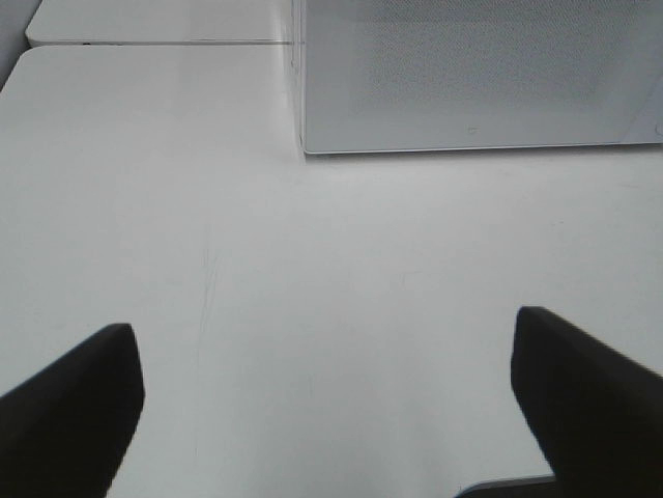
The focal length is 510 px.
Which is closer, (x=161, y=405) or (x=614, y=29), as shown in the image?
(x=161, y=405)

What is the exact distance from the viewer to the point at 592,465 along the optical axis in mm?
92

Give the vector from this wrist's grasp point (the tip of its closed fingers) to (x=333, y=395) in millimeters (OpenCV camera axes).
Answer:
(3, 93, 257)

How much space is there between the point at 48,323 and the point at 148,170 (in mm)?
184

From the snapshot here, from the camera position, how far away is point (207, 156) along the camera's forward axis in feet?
1.798

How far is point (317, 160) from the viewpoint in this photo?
548 mm

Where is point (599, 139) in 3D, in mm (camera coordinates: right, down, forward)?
(293, -95, 561)

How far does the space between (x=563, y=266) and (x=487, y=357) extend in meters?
0.125

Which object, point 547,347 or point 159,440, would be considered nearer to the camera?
point 547,347

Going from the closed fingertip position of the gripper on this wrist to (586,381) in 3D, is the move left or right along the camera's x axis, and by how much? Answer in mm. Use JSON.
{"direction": "right", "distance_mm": 46}

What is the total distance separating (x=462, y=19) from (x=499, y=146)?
161mm

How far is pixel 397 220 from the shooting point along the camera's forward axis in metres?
0.493

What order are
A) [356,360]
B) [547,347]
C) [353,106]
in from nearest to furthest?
[547,347] < [356,360] < [353,106]

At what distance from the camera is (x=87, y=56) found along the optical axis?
2.193 feet

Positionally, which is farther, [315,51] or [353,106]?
[353,106]

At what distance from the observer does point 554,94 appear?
510 mm

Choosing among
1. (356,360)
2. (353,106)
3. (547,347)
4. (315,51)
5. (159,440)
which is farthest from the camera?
(353,106)

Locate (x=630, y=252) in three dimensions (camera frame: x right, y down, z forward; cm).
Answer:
(27.7, 2.4, 47.6)

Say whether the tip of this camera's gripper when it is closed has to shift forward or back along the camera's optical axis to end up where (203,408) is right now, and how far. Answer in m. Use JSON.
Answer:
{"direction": "forward", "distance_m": 0.249}

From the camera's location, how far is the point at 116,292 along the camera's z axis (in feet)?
1.419

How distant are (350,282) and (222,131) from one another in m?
0.247

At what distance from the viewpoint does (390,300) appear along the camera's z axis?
43.4 centimetres

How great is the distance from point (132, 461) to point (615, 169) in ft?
1.733

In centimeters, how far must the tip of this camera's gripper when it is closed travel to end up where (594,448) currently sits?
5.6

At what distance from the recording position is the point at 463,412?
1.224 feet

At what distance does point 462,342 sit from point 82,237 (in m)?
0.348

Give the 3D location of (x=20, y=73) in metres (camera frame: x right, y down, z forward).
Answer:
(-0.384, -0.190, 0.640)
